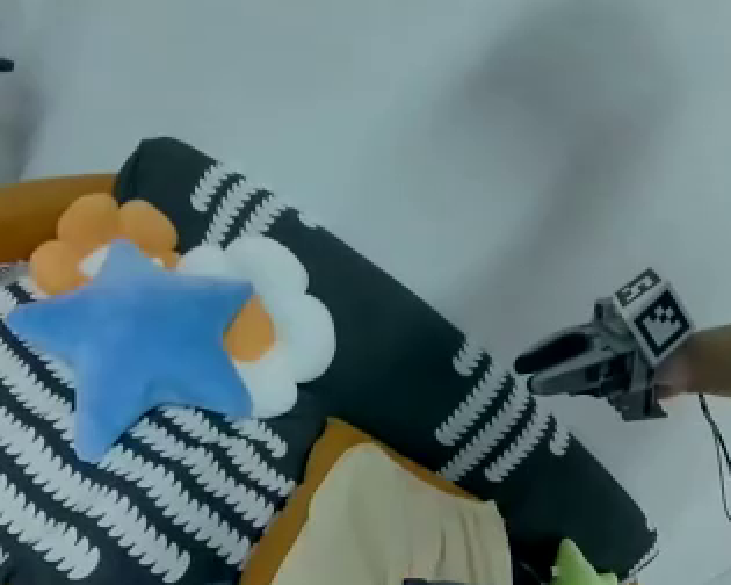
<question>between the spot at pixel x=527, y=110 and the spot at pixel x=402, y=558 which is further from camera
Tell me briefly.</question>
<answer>The spot at pixel x=527, y=110, it's more distant.</answer>
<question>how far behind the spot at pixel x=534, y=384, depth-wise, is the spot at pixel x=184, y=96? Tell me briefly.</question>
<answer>I'd say 0.333m.</answer>
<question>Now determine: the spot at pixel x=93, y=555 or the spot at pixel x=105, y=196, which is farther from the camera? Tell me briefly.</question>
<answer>The spot at pixel x=105, y=196 is deeper.</answer>
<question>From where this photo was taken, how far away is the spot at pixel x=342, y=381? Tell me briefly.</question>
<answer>Depth: 0.653m.</answer>
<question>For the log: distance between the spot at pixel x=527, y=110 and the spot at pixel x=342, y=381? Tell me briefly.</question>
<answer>About 0.591m.</answer>
